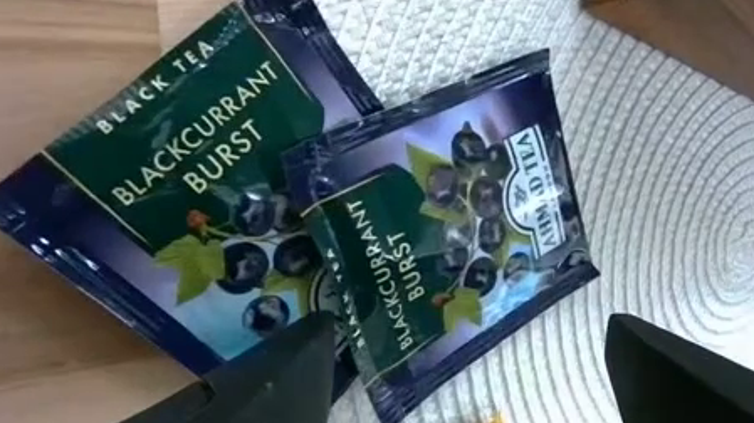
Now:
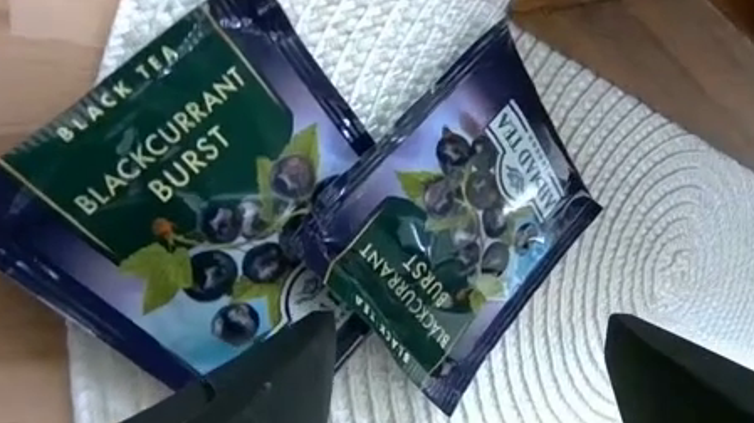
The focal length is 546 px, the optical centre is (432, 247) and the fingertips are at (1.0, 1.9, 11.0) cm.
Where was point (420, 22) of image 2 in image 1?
[503, 20]
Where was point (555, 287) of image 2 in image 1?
[630, 264]
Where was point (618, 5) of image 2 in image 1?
out of view
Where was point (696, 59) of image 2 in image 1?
out of view
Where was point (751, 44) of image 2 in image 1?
out of view
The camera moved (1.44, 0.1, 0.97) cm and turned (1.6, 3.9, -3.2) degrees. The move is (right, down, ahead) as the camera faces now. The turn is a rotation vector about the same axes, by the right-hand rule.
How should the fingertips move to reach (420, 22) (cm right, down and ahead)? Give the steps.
In image 1: (503, 20)
Lens distortion: small
With the camera's turn undone = (503, 20) rotated by (-1.6, -3.9, 3.2) degrees = (477, 42)
Shift in x = 477 - 420 = 57 px
Pixels from centre = 477 - 432 = 45 px
Depth = (focal length · move right - pixels from centre · move ahead) / shift = (546 · 1.44 - 45 · 0.97) / 57 = (786.24 - 43.65) / 57 = 742.59 / 57 = 13.0 cm
Right of the camera = (x - centre x) · depth / focal length = (420 - 432) · 13.0 / 546 = -0.3 cm
Down from the camera = (y - centre y) · depth / focal length = (22 - 247) · 13.0 / 546 = -5.4 cm
Offset = (right, down, depth) - fingertips = (-0.3, -5.4, 13.0) - (1.0, 1.9, 11.0) = (-1.3, -7.3, 2.0) cm
Between the fingers? no
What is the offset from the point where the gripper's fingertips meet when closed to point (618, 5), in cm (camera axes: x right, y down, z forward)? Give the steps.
In image 1: out of view, so can't triangulate
Depth by eye ≈ 12.1 cm
Right of the camera = (x - centre x) · depth / focal length = (618 - 432) · 12.1 / 546 = 4.1 cm
Down from the camera = (y - centre y) · depth / focal length = (5 - 247) · 12.1 / 546 = -5.4 cm
Offset = (right, down, depth) - fingertips = (4.1, -5.4, 12.1) - (1.0, 1.9, 11.0) = (3.1, -7.3, 1.1) cm
Between the fingers? no
